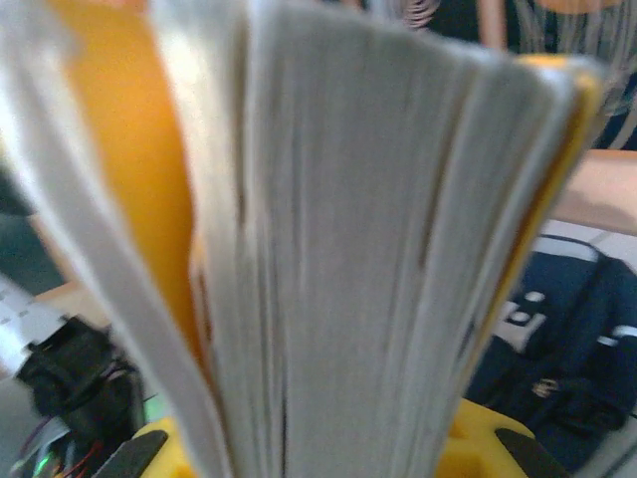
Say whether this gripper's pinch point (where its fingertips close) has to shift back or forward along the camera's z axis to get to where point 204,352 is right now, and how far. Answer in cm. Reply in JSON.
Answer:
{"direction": "back", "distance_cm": 3.8}

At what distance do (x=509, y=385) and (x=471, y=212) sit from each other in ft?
1.135

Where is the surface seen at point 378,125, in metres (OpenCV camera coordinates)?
(0.007, -0.014, 0.047)

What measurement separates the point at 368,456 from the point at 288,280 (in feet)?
0.091

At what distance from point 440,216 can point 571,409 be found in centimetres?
35.2

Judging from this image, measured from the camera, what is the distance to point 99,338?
46.6 cm

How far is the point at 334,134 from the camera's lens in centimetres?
4.7

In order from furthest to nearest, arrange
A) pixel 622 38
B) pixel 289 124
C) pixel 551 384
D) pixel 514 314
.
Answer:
pixel 622 38
pixel 514 314
pixel 551 384
pixel 289 124

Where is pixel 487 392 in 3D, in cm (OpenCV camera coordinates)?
(14.1, 12.5, 32.5)

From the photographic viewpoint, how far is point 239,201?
4.8 centimetres

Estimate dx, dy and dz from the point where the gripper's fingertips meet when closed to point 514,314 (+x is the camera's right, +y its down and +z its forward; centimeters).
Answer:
(20.7, 4.1, 32.3)

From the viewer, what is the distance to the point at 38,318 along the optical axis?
0.432 metres

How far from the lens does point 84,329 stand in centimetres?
45.9

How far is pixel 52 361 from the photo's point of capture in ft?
1.366

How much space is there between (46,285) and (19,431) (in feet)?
0.837

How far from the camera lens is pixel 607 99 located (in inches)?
22.18

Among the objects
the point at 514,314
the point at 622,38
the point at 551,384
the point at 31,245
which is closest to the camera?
the point at 551,384

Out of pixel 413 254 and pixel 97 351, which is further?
pixel 97 351

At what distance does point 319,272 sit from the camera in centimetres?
5.0

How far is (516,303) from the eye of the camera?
1.410 feet

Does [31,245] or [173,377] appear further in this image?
[31,245]

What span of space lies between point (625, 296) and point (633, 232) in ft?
0.819

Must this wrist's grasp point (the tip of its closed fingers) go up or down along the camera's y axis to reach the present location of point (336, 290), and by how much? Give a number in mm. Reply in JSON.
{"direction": "up", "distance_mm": 28}

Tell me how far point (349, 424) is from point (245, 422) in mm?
15

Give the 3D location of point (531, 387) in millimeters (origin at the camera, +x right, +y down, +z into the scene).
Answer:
(185, 125, 338)

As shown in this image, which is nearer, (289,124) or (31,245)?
(289,124)

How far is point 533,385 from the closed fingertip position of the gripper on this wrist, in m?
0.320
